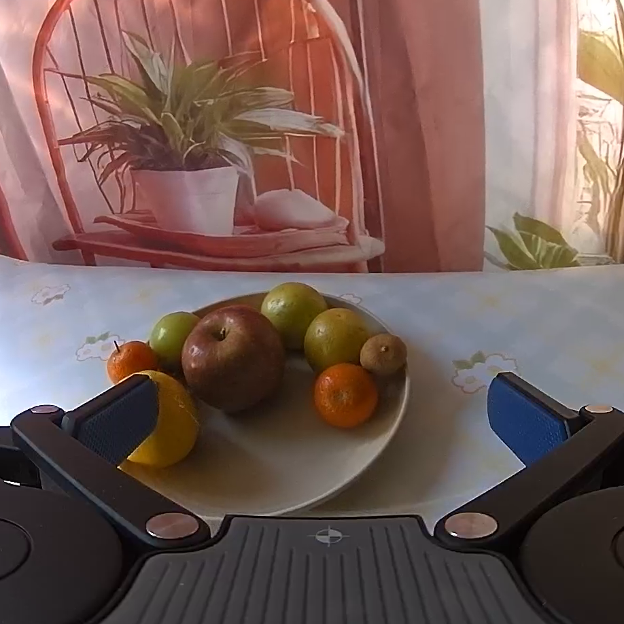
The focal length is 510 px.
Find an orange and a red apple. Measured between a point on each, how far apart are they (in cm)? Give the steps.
Orange: at (344, 395), depth ≈ 28.2 cm
Red apple: at (234, 355), depth ≈ 28.8 cm
Gap across the image ≈ 6.7 cm
Depth gap = 28.8 - 28.2 = 0.6 cm
Straight-line distance = √(gap across the image² + depth gap²) = √(6.7² + 0.6²) = 6.7 cm
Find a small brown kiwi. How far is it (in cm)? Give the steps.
Position in the image: (385, 352)
Edges: (360, 354), (406, 354)
Apparent size = 406 - 360 = 46 px
Physical size ≈ 2.7 cm
Distance from the camera = focal length · physical size / apparent size = 510 · 2.7 / 46 = 29.9 cm
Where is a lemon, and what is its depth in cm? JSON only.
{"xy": [174, 438], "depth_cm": 26.1}
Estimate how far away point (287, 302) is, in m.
0.34
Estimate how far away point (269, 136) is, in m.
0.50
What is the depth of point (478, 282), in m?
0.41
